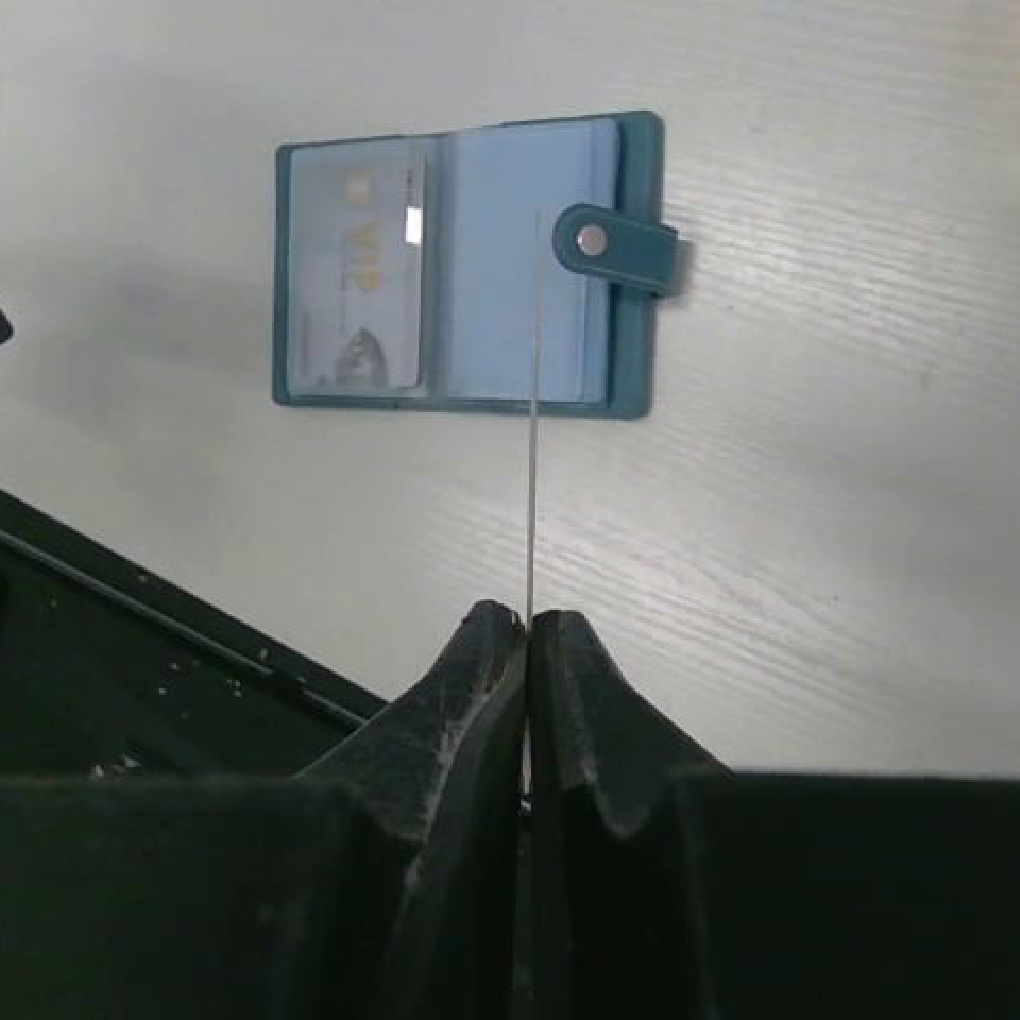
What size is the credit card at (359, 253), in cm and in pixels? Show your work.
Real size ≈ 9.5 cm
Edges: (359, 143), (359, 392)
Apparent size = 392 - 143 = 249 px
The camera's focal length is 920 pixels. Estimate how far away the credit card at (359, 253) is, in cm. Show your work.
Distance from the camera = focal length * real size / apparent size = 920 * 9.5 / 249 = 35.1 cm
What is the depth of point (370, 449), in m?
0.37
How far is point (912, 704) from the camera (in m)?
0.29
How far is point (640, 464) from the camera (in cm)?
32.3
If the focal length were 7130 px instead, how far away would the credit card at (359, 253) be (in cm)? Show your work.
Distance from the camera = focal length * real size / apparent size = 7130 * 9.5 / 249 = 272.0 cm
